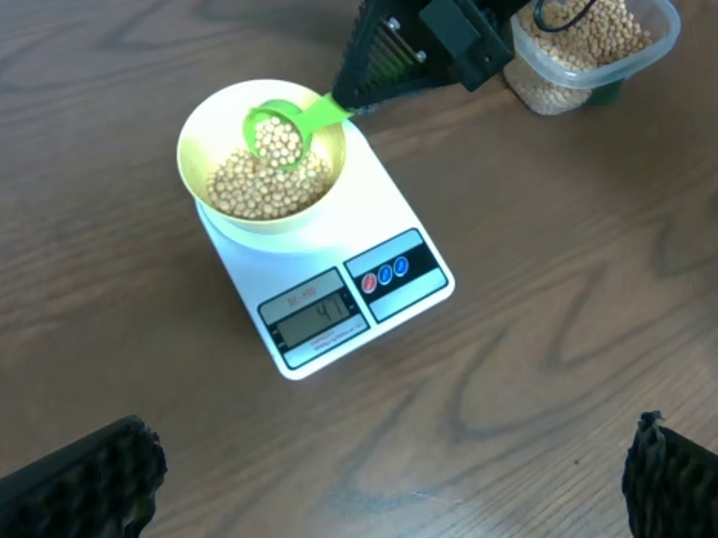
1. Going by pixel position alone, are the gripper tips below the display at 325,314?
Yes
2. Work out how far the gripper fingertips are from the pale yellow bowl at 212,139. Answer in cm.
Approx. 34.2 cm
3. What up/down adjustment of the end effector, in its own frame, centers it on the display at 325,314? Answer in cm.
Down 11.7 cm
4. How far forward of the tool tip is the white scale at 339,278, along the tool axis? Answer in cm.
Approx. 27.1 cm
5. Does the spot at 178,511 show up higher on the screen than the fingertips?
No
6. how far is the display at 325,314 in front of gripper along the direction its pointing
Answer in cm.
Approx. 25.3 cm
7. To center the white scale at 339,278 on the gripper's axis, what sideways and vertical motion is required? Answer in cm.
Left 4.6 cm; down 9.7 cm
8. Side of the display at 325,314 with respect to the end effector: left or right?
Left
